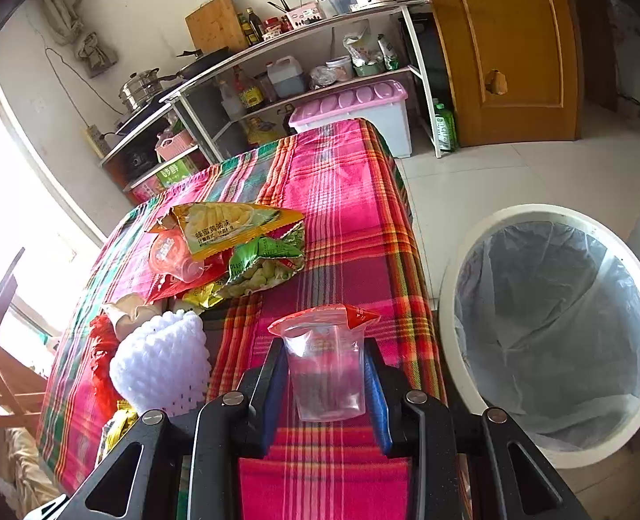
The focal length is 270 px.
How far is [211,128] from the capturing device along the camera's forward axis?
117.2 centimetres

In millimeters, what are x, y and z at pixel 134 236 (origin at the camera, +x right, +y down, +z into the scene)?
(-343, -50, 419)

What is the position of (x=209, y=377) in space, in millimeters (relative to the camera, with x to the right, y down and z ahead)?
(-78, 81, 168)

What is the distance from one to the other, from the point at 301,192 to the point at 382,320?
0.173m

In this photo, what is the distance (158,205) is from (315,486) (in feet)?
1.760

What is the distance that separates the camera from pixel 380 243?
7.77 inches

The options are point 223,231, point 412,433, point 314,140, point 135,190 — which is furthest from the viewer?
point 135,190

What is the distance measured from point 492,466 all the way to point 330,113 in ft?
3.914

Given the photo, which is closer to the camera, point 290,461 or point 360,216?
point 290,461

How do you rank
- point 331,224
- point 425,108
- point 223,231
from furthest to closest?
point 425,108, point 331,224, point 223,231

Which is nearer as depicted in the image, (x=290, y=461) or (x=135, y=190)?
(x=290, y=461)

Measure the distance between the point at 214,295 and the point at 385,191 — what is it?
0.168 m

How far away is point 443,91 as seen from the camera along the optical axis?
0.958 m

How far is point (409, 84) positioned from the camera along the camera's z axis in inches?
44.49

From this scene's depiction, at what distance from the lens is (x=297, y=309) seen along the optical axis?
7.25 inches

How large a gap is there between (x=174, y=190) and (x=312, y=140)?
29.4 centimetres

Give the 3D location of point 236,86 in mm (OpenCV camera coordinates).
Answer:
(-429, -911, 1160)

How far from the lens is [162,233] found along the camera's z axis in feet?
0.680

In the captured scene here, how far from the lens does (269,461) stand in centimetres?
11.9

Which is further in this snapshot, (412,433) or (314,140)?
(314,140)

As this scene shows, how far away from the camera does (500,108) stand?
0.896 metres

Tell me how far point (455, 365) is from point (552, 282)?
21.8 cm

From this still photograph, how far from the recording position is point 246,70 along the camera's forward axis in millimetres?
1148
